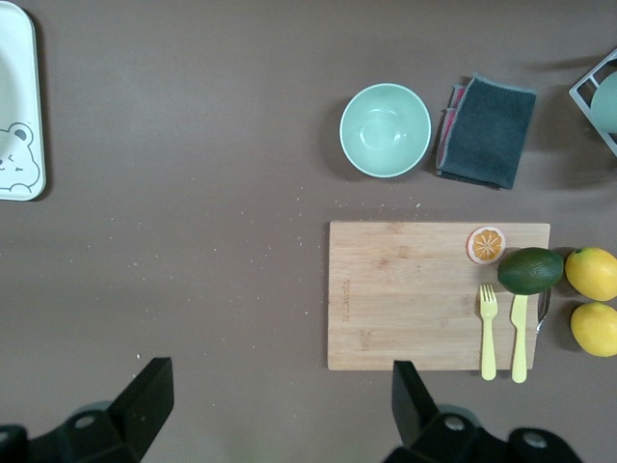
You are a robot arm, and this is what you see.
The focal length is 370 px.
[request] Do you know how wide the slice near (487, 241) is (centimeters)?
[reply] 5.6 cm
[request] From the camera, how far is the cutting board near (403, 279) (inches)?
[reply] 22.2 in
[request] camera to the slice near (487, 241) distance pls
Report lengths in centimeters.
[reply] 54.9 cm
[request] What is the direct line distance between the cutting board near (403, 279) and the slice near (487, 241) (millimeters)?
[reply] 134 mm
